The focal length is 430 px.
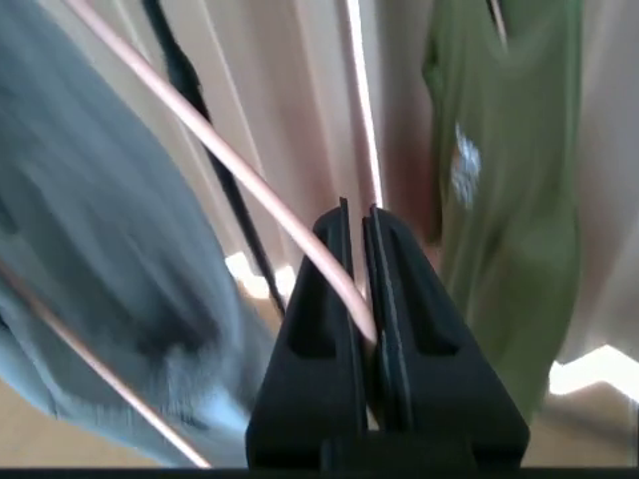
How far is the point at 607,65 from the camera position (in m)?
0.409

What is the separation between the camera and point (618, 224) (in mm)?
555

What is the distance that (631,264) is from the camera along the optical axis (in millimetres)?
600

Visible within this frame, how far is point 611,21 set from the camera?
380 mm

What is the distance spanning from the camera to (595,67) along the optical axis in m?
0.417

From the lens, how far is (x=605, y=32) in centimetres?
38.8
